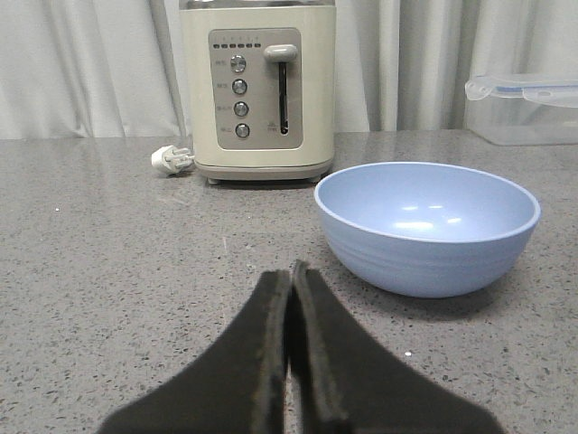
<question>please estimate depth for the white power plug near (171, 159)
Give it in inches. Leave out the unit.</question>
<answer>19.1</answer>
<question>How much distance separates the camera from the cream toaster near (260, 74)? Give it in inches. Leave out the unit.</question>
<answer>15.9</answer>
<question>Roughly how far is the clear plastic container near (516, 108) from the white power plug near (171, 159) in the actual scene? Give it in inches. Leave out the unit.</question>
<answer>16.7</answer>
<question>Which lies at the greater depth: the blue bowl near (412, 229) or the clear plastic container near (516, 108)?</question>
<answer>clear plastic container</answer>
